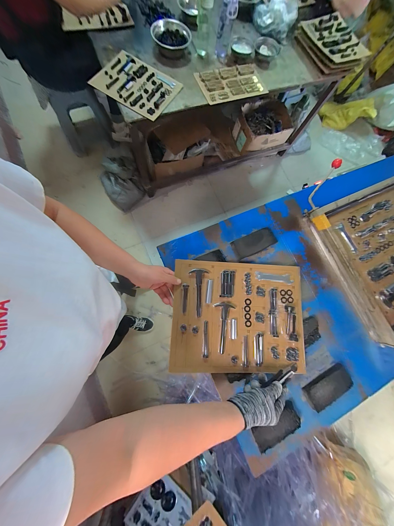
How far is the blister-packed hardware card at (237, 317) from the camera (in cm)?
49.4
